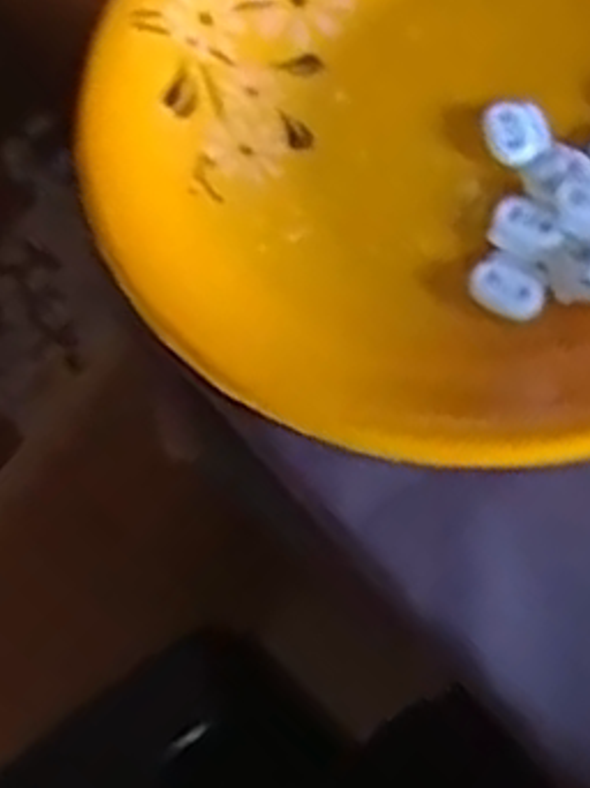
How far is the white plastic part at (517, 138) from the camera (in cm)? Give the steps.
Edge pixels: (483, 135), (553, 135)
Actual size ≈ 2.2 cm
Size in the image = 553 − 483 = 70 px
Focal length ≈ 1390 px
Distance from the camera = focal length × actual size / size in the image = 1390 × 2.2 / 70 = 43.7 cm
